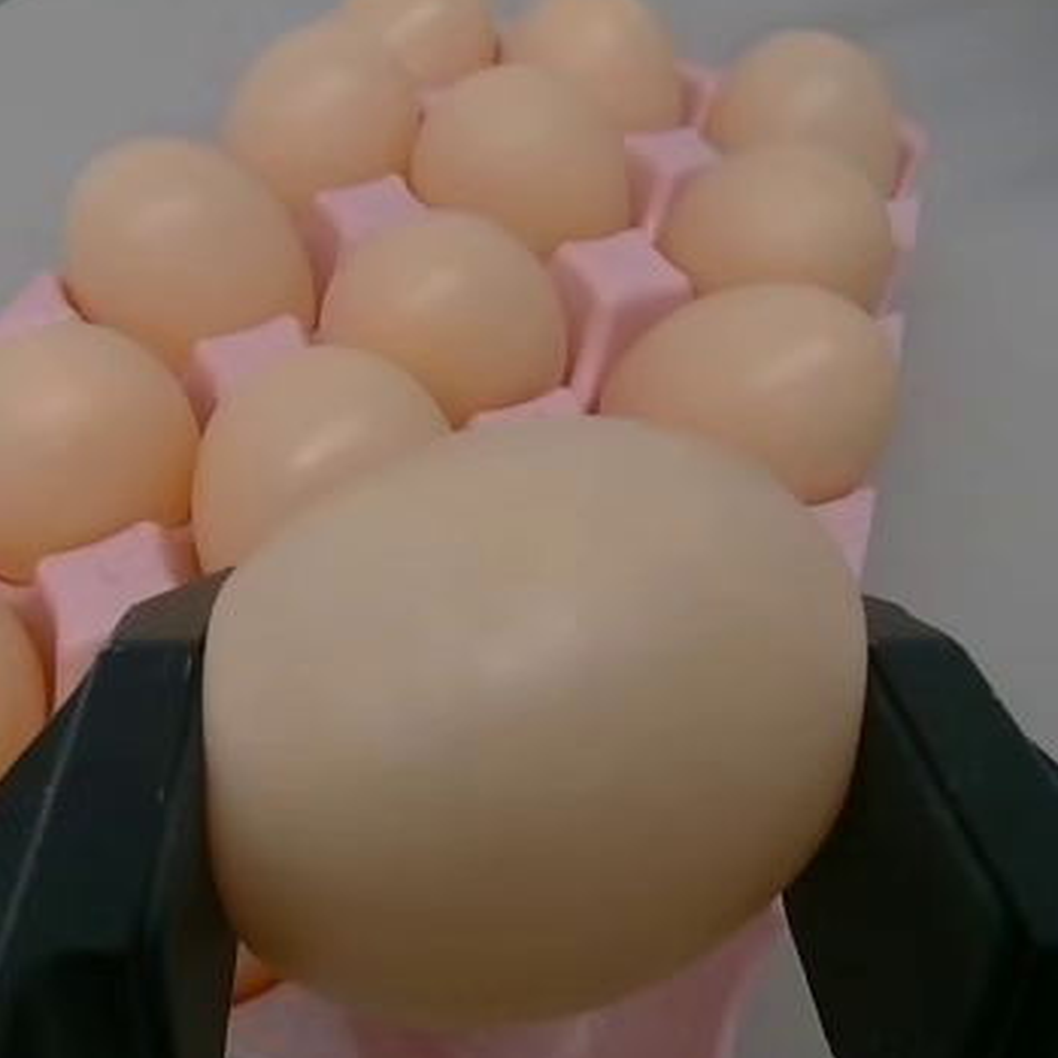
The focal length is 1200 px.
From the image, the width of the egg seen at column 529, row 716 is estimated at 0.040 metres.
